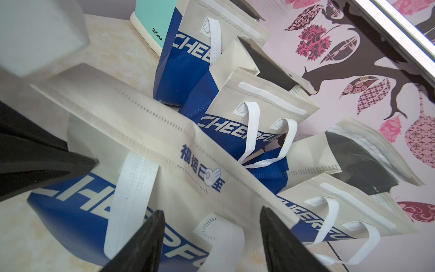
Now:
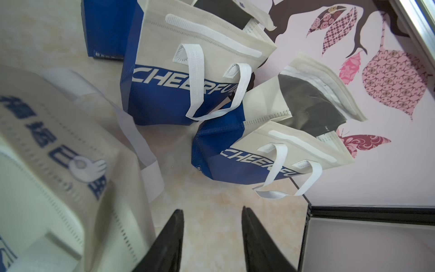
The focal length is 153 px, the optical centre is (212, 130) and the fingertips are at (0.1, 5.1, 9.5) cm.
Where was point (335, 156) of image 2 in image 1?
[394, 222]
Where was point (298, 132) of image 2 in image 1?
[350, 188]
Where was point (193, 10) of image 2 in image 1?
[259, 80]
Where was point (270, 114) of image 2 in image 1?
[317, 167]
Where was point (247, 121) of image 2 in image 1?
[291, 171]
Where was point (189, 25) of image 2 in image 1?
[253, 89]
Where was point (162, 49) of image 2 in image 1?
[228, 104]
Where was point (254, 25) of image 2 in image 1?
[299, 89]
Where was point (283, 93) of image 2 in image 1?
[331, 148]
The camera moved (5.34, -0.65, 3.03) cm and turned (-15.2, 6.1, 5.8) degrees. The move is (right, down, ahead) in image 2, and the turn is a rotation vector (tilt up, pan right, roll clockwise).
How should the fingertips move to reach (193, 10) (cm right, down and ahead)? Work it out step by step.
In image 1: (259, 80)
Lens distortion: small
With the camera's turn undone = (259, 80) rotated by (15.2, -6.1, -5.8) degrees = (239, 27)
Parallax in x = 239 - 193 = 46 px
Pixels from centre = 239 - 212 = 27 px
Depth = (focal length * move right - pixels from centre * move ahead) / parallax = (153 * 5.34 - 27 * 3.03) / 46 = (817.02 - 81.81) / 46 = 735.21 / 46 = 16.0 cm
Right of the camera ≈ -1.9 cm
Down from the camera ≈ -11.7 cm
Offset = (right, down, depth) - fingertips = (-1.9, -11.7, 16.0) - (0.1, 5.1, 9.5) = (-2.0, -16.8, 6.5) cm
Would the fingertips close on that exact spot? no
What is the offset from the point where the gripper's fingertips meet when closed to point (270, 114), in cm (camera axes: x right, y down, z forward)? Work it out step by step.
In image 1: (317, 167)
Lens distortion: small
With the camera's turn undone = (317, 167) rotated by (15.2, -6.1, -5.8) degrees = (294, 116)
Parallax in x = 294 - 270 = 24 px
Pixels from centre = 294 - 212 = 82 px
Depth = (focal length * move right - pixels from centre * move ahead) / parallax = (153 * 5.34 - 82 * 3.03) / 24 = (817.02 - 248.46) / 24 = 568.56 / 24 = 23.7 cm
Right of the camera ≈ 9.1 cm
Down from the camera ≈ -2.3 cm
Offset = (right, down, depth) - fingertips = (9.1, -2.3, 23.7) - (0.1, 5.1, 9.5) = (9.0, -7.4, 14.2) cm
Would the fingertips close on that exact spot? no
